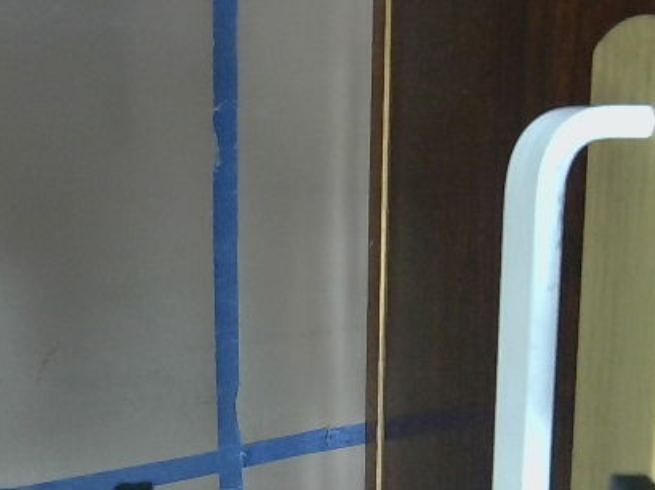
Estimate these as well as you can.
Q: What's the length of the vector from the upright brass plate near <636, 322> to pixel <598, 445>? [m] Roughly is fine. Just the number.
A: 0.03
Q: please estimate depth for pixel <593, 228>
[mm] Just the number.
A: 186
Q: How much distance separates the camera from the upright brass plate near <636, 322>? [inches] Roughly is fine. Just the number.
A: 7
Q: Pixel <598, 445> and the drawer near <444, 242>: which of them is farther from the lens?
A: drawer near <444, 242>
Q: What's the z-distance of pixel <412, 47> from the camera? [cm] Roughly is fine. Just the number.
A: 29
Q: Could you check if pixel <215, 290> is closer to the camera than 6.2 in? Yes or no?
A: no
